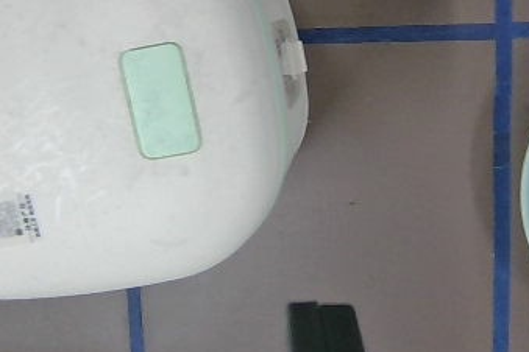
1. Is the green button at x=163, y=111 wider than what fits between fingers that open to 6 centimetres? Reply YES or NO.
NO
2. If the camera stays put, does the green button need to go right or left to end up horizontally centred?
right
